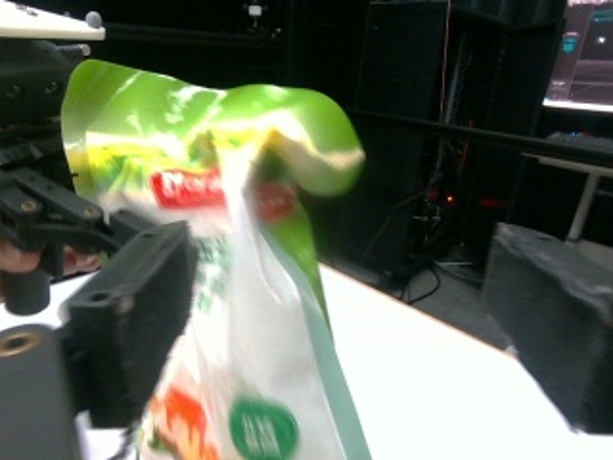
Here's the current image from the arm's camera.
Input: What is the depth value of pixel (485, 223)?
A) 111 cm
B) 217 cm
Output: B
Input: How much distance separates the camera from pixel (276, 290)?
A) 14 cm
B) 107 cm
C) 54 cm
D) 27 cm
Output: A
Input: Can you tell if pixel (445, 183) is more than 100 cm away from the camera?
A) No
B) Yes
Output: B
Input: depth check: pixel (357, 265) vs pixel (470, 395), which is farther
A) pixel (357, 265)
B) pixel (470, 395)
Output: A
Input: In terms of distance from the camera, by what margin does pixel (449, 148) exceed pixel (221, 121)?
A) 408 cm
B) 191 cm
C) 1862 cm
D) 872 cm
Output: B
